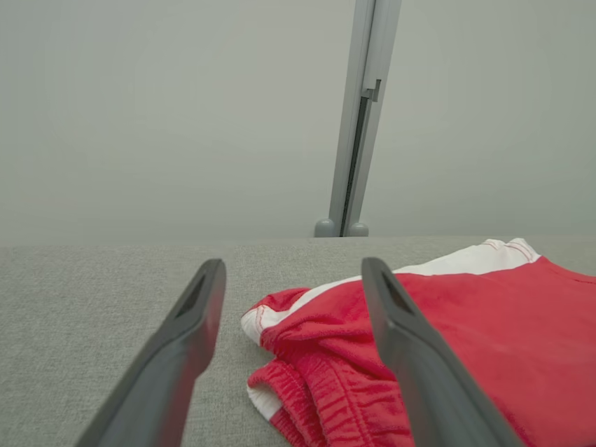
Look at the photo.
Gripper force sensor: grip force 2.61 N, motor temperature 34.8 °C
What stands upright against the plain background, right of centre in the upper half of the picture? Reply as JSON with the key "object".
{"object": "grey metal post"}
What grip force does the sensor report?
2.61 N
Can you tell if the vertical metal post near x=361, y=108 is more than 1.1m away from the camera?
nope
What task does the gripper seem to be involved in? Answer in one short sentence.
It seems to be about to grasp or handle a piece of clothing.
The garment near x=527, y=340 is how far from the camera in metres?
Somewhere near 0.207m.
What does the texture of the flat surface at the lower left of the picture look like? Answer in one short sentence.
It is grey with a fine, speckled texture.
